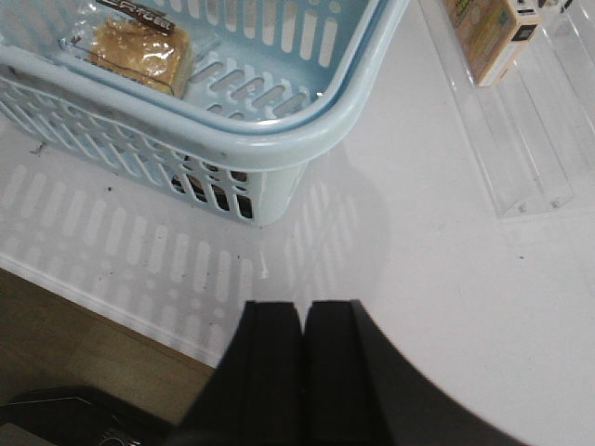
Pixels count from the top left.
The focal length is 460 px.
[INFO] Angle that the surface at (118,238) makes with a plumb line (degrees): 90
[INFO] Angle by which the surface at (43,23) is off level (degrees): 85
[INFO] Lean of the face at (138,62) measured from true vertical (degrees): 87
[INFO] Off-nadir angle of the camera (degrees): 23
